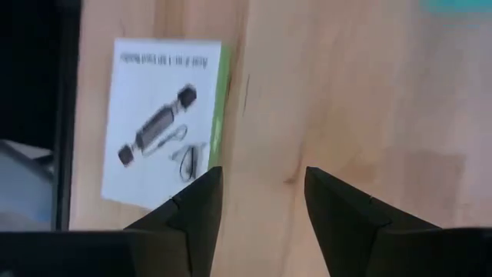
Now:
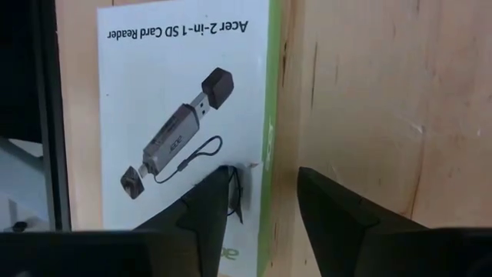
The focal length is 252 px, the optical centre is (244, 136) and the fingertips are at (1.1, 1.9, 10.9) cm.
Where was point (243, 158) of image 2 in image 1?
[198, 140]
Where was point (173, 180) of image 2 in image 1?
[154, 154]
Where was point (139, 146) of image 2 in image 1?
[133, 129]
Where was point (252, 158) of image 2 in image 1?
[203, 140]
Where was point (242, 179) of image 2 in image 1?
[197, 154]
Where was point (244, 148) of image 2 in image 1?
[199, 134]
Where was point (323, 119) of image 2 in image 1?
[250, 120]
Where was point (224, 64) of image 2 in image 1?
[192, 82]
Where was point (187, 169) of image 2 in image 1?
[163, 147]
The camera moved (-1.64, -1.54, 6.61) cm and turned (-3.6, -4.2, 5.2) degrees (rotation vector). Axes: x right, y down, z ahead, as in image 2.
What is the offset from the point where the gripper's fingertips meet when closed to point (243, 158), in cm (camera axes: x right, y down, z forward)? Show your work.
Same point in image 1: (198, 140)
Lens distortion: small
Without the rotation = (198, 140) rotated by (3.6, 4.2, -5.2) degrees = (217, 127)
Parallax in y = 127 - 158 = -31 px
Pixels from centre = 127 - 136 = -9 px
Depth = (focal length * move down - pixels from centre * move ahead) / parallax = (252 * (-1.54) - (-9) * 6.61) / (-31) = (-388.08 - (-59.49)) / (-31) = -328.59 / (-31) = 10.6 cm
Right of the camera = (x - centre x) * depth / focal length = (243 - 244) * 10.6 / 252 = 0.0 cm
Down from the camera = (y - centre y) * depth / focal length = (158 - 136) * 10.6 / 252 = 0.9 cm
Offset = (right, down, depth) - fingertips = (0.0, 0.9, 10.6) - (1.1, 1.9, 10.9) = (-1.1, -1.0, -0.3) cm
Between the fingers? yes
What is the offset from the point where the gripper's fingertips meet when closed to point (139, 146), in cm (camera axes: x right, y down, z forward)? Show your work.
Same point in image 1: (133, 129)
Lens distortion: small
Without the rotation = (133, 129) rotated by (3.6, 4.2, -5.2) degrees = (153, 123)
Parallax in y = 123 - 146 = -23 px
Pixels from centre = 123 - 136 = -13 px
Depth = (focal length * move down - pixels from centre * move ahead) / parallax = (252 * (-1.54) - (-13) * 6.61) / (-23) = (-388.08 - (-85.93)) / (-23) = -302.15 / (-23) = 13.1 cm
Right of the camera = (x - centre x) * depth / focal length = (139 - 244) * 13.1 / 252 = -5.5 cm
Down from the camera = (y - centre y) * depth / focal length = (146 - 136) * 13.1 / 252 = 0.5 cm
Offset = (right, down, depth) - fingertips = (-5.5, 0.5, 13.1) - (1.1, 1.9, 10.9) = (-6.6, -1.4, 2.2) cm
Between the fingers? no
